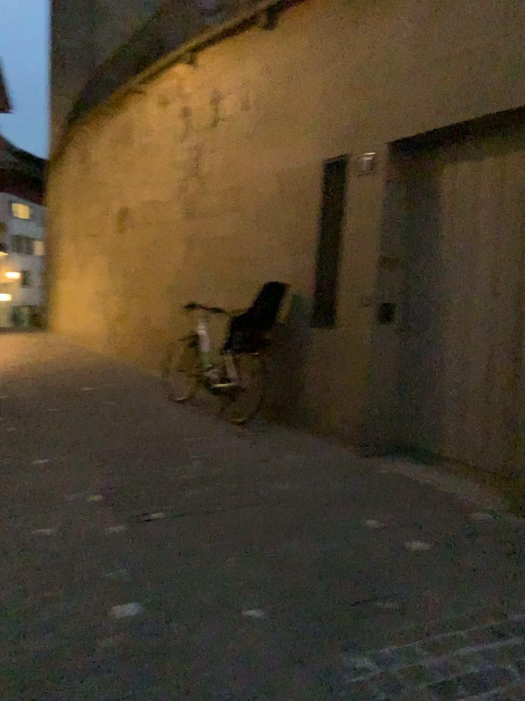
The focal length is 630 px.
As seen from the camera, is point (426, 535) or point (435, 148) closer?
point (426, 535)

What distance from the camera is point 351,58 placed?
15.9 feet

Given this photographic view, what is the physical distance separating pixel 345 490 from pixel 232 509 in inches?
30.5

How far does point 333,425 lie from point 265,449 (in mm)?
569

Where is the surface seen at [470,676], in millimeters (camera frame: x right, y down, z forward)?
(713, 1112, 2201)

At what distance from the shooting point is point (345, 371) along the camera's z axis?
4898mm

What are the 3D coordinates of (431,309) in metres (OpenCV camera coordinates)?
(1.21, -0.30, 4.52)

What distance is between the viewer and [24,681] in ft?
7.11

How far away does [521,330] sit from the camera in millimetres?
3886

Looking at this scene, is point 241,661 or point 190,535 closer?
point 241,661

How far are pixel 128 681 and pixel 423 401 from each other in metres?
3.03

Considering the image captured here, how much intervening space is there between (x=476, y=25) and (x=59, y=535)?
151 inches

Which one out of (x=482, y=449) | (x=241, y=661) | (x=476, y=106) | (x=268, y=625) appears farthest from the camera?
(x=482, y=449)

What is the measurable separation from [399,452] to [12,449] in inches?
116

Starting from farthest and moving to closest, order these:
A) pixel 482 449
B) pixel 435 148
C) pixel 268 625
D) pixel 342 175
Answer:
pixel 342 175, pixel 435 148, pixel 482 449, pixel 268 625

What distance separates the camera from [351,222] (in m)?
4.85

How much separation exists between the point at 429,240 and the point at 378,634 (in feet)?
9.47

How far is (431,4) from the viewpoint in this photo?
4.16 meters

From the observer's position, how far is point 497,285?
13.2 ft

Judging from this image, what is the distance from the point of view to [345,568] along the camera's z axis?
2994mm

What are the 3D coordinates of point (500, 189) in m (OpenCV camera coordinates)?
(1.52, -1.02, 3.99)

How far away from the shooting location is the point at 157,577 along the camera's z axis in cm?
289

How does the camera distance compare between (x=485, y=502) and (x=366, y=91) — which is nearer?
(x=485, y=502)
